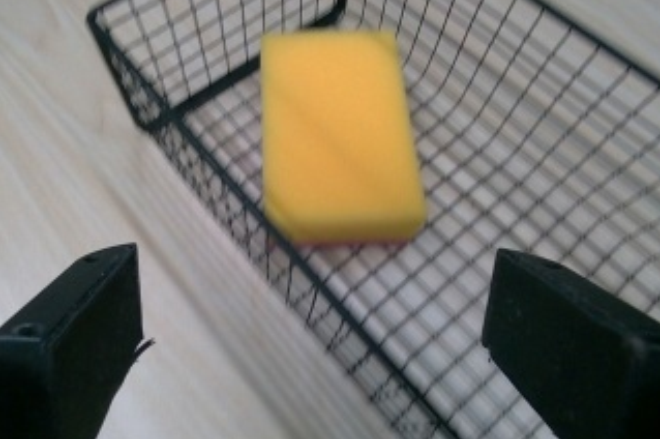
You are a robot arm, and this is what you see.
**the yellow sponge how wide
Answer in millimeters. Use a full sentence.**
The yellow sponge measures 68 millimeters across.

